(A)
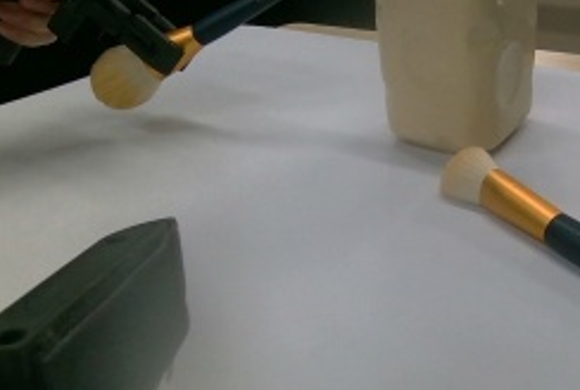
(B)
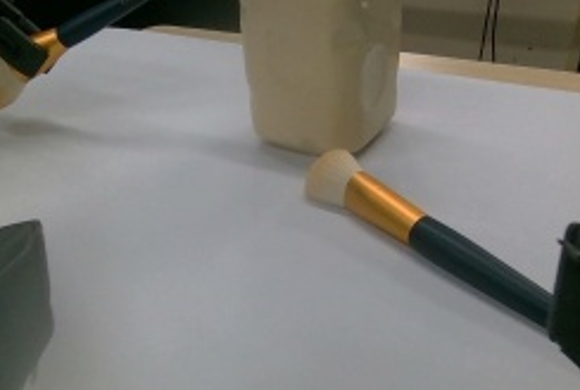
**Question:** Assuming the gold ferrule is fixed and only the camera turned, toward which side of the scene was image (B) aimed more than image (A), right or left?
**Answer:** right

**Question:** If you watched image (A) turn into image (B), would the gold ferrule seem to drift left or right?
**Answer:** left

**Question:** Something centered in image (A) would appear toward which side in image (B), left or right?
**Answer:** left

